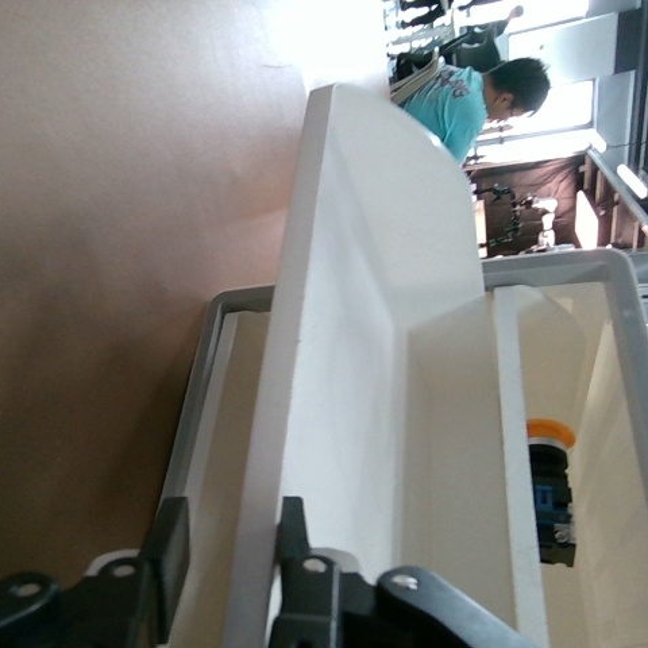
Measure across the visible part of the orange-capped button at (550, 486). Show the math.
Physical size ≈ 8.7 cm
Opposite edges: (550, 418), (552, 564)
Size in the image = √((552 − 550)² + (564 − 418)²) = 146 px
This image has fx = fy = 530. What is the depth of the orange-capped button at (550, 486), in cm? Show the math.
Depth = focal length × physical size / size in the image = 530 × 8.7 / 146 = 31.6 cm
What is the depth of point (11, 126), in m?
0.250
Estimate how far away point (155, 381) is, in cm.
35.1
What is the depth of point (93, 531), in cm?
29.0
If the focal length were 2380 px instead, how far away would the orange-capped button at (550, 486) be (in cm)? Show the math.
Depth = focal length × physical size / size in the image = 2380 × 8.7 / 146 = 141.8 cm
